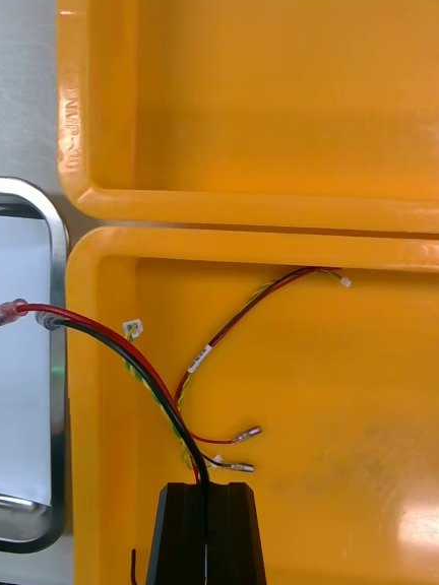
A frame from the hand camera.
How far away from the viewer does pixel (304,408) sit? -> That's 27.3 cm.
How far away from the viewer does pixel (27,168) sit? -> That's 26.3 cm.
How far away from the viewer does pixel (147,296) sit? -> That's 26.8 cm.
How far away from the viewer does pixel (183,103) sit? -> That's 25.0 cm.
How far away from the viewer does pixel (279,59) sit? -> That's 24.3 cm.
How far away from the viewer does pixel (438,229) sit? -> That's 18.9 cm.
